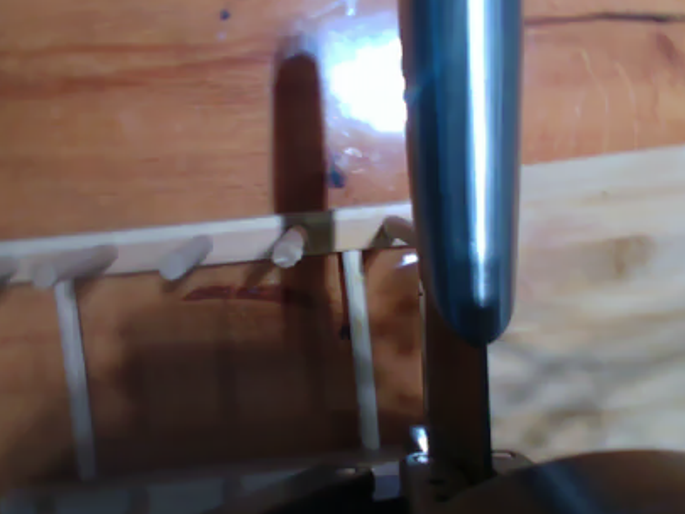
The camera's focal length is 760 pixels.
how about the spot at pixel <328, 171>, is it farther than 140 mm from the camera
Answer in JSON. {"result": true}
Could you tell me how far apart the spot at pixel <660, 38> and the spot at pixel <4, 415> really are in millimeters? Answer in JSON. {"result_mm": 336}
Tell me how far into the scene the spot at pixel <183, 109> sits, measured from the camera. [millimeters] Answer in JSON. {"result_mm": 333}
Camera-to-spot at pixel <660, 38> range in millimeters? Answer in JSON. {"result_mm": 346}
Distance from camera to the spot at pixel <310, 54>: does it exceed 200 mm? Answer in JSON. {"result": true}
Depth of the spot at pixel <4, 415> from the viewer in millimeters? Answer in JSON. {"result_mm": 337}
